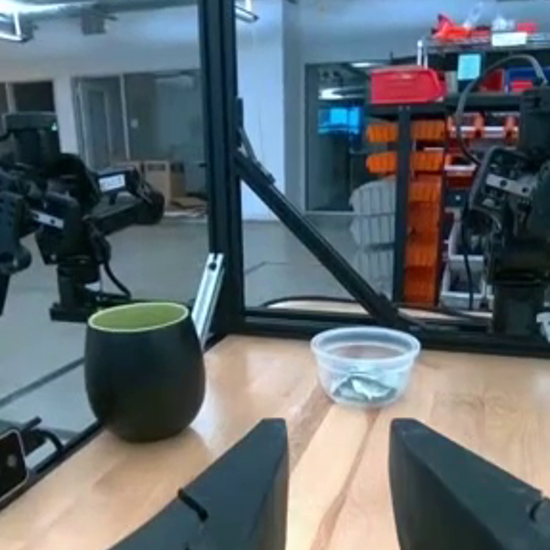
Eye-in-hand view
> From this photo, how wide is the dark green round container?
Around 0.096 m
